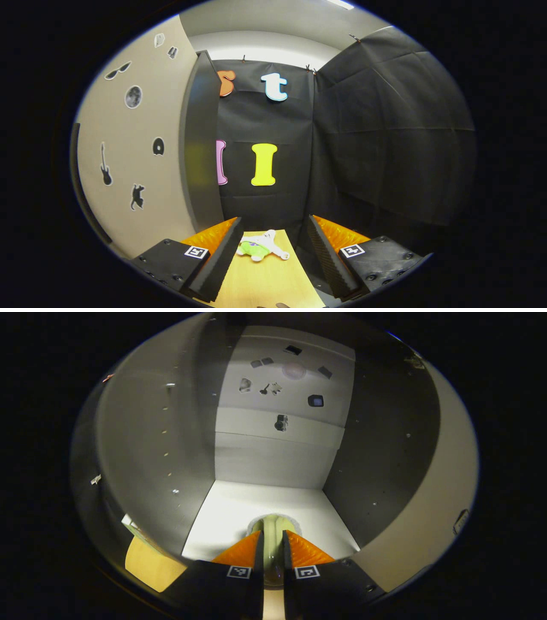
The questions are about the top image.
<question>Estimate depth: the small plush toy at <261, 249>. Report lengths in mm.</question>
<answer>433 mm</answer>
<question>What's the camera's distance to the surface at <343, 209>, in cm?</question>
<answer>61.6 cm</answer>
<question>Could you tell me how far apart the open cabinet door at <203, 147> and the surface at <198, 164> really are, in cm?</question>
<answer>7.5 cm</answer>
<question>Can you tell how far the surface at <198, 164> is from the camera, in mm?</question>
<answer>369 mm</answer>
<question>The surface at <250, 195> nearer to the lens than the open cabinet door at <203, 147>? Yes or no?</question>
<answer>no</answer>
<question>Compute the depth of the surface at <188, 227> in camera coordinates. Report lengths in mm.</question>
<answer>276 mm</answer>
